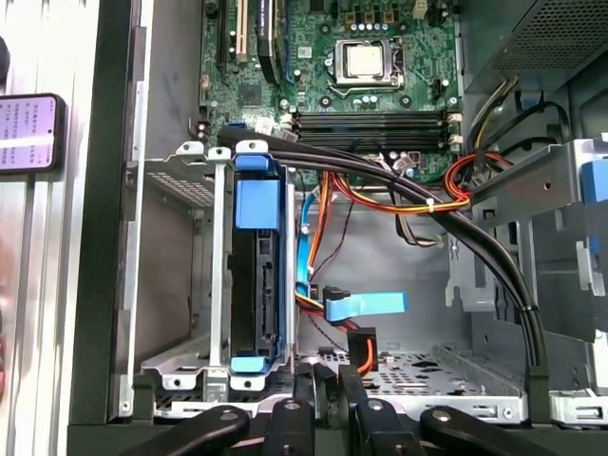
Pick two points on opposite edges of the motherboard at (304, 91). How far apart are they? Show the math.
Actual size ≈ 24.1 cm
Edge pixels: (200, 91), (457, 91)
Size in pixels = 457 - 200 = 257 px
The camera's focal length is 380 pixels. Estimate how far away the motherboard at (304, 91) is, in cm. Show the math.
Depth = focal length · actual size / size in pixels = 380 · 24.1 / 257 = 35.6 cm
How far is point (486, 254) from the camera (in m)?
0.23
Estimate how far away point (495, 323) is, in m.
0.28
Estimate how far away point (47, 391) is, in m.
0.34
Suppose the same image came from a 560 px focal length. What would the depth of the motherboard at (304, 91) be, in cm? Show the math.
Depth = focal length · actual size / size in pixels = 560 · 24.1 / 257 = 52.5 cm
